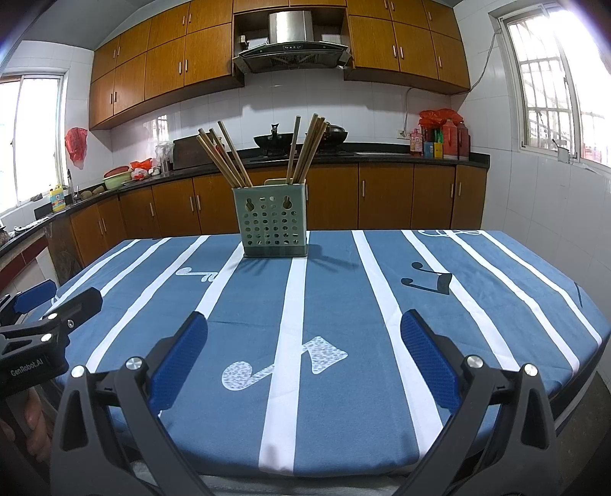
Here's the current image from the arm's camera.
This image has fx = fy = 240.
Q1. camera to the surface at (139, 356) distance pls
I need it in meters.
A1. 0.221 m.

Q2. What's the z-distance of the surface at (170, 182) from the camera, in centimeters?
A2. 147.7 cm.

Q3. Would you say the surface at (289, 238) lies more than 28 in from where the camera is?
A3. No.

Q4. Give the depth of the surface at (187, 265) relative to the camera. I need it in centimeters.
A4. 45.1 cm.

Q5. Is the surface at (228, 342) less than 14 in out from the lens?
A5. Yes.

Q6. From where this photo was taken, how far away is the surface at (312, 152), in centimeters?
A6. 36.0 cm.

